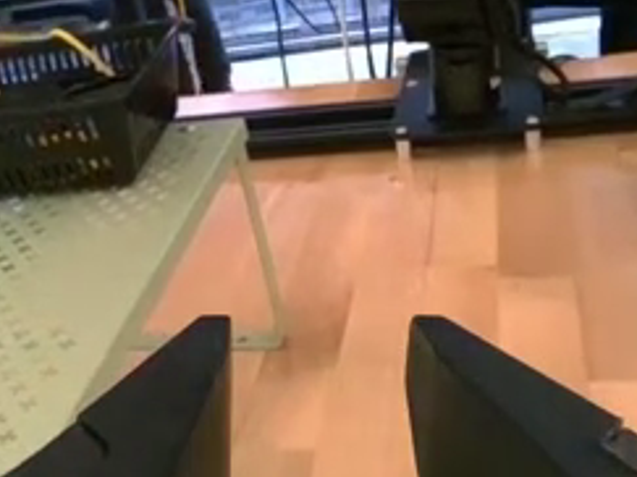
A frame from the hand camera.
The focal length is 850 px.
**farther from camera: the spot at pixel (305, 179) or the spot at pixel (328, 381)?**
The spot at pixel (305, 179)

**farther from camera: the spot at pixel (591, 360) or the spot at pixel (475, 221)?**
The spot at pixel (475, 221)

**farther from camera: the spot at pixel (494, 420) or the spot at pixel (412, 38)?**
The spot at pixel (412, 38)

